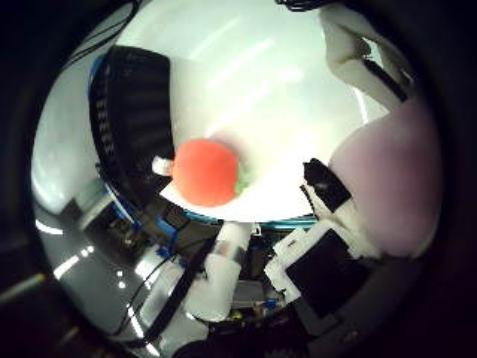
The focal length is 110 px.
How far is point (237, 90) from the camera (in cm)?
14.7
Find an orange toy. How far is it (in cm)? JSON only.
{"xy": [206, 166], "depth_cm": 14.0}
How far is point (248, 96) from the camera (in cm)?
14.8
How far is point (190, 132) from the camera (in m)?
0.214
